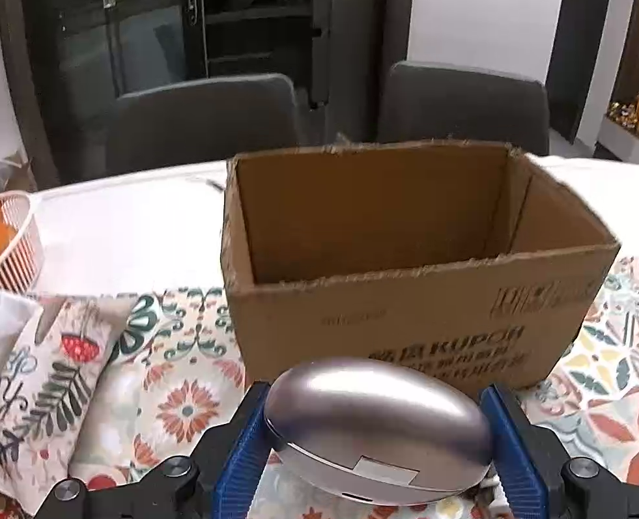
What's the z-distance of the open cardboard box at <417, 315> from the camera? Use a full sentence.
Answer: The scene depth at the open cardboard box at <417, 315> is 19.5 centimeters.
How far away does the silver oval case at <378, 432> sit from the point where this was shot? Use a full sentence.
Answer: Relative to the camera, the silver oval case at <378, 432> sits at a depth of 8.3 centimeters.
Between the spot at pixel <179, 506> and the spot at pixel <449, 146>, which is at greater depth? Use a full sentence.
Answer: Ranking the spot at pixel <179, 506> and the spot at pixel <449, 146> by depth, the farther comes out as the spot at pixel <449, 146>.
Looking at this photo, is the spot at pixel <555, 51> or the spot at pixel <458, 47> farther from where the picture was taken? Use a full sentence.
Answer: Ranking the spot at pixel <555, 51> and the spot at pixel <458, 47> by depth, the farther comes out as the spot at pixel <555, 51>.
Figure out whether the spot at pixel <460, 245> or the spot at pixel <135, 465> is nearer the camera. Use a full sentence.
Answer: In the comparison between the spot at pixel <135, 465> and the spot at pixel <460, 245>, the closer to the camera is the spot at pixel <135, 465>.
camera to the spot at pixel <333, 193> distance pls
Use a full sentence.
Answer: Judging by eye, the spot at pixel <333, 193> is 30.5 centimeters from the camera.
